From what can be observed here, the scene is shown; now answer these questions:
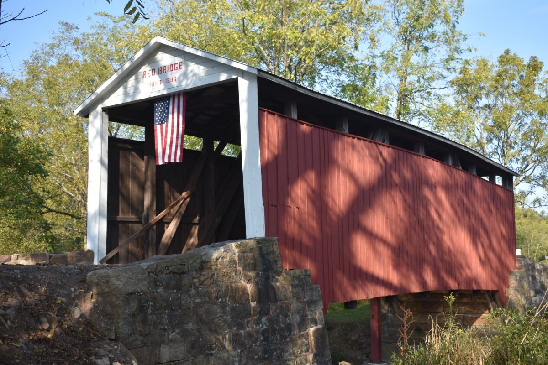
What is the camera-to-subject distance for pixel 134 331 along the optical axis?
5.53 m

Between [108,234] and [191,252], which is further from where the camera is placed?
[108,234]

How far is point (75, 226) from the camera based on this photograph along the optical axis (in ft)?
83.3

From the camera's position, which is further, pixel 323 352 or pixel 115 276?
pixel 323 352

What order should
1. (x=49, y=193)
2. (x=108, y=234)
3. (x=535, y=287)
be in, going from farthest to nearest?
(x=49, y=193)
(x=535, y=287)
(x=108, y=234)

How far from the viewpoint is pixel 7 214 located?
16031mm

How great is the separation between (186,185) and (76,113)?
2.29 meters

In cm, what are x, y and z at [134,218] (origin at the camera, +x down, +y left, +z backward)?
(64, 244, -1019)

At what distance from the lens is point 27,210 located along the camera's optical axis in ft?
52.7

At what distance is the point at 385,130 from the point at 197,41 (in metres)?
14.6

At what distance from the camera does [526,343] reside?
591 cm

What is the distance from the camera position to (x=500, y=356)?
596cm

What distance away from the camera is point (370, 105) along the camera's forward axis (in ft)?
77.1

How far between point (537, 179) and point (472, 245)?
19.5 metres

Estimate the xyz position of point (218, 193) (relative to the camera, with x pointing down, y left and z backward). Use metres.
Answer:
(0.22, 1.10, -11.47)

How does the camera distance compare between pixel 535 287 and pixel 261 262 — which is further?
pixel 535 287

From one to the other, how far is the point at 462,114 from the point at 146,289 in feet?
67.6

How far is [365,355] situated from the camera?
56.5ft

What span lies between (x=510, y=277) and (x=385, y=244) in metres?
7.78

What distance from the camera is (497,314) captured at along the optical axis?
670 centimetres

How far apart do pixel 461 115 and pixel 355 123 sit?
1403cm

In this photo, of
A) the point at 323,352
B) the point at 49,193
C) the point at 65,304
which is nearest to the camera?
the point at 65,304

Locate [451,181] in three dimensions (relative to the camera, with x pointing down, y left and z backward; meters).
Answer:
(-0.03, -4.09, -13.38)
